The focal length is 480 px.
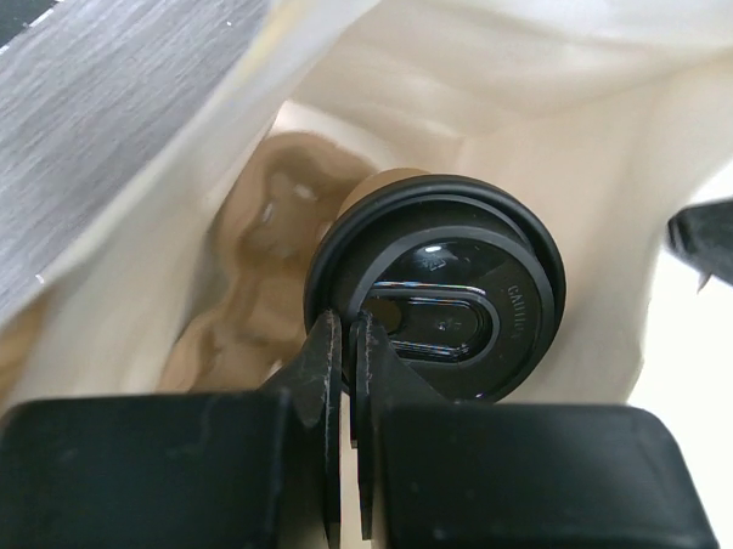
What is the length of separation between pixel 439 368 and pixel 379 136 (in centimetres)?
17.5

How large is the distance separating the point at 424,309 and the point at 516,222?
4.0cm

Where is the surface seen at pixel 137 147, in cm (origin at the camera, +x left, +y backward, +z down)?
(14.0, -28.7, -7.8)

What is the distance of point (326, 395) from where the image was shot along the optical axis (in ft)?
0.285

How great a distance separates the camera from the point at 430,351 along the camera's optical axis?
158 mm

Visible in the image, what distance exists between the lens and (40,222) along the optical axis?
27.4 cm

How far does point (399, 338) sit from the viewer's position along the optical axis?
15.7 centimetres

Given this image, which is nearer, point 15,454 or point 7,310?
point 15,454

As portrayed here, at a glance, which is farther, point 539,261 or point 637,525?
point 539,261

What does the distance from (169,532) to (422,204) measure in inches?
4.98

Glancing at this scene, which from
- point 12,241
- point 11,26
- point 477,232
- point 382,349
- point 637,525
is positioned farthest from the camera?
point 12,241

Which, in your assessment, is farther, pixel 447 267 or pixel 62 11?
pixel 62 11

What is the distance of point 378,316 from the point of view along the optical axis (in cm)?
15.3

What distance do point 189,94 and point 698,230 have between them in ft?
0.907

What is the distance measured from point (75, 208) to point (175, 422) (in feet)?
0.982

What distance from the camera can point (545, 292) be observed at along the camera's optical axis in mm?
149

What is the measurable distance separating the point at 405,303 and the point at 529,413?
0.380ft

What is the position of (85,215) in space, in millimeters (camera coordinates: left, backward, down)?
(171, -285, -36)

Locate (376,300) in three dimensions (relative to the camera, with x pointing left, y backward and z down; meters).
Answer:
(-0.003, -0.150, 0.008)

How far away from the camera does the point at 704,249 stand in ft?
0.392

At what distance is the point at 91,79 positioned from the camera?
0.260 meters

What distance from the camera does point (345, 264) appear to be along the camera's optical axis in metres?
0.146

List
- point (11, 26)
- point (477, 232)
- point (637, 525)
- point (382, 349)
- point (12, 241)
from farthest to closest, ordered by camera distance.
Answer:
point (12, 241) > point (11, 26) > point (477, 232) > point (382, 349) > point (637, 525)
